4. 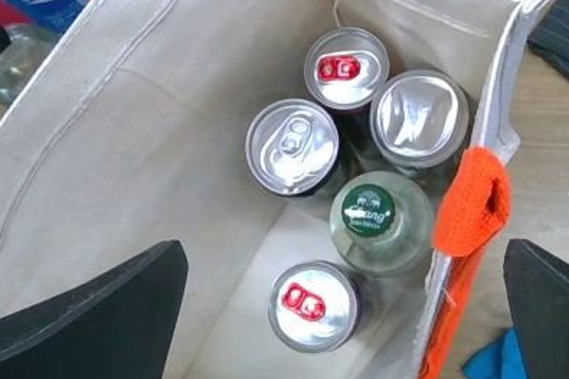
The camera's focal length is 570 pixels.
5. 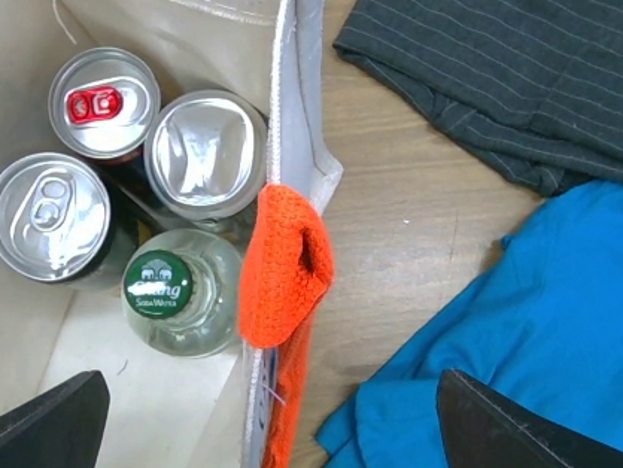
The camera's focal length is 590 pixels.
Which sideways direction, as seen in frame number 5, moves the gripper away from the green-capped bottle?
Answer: right
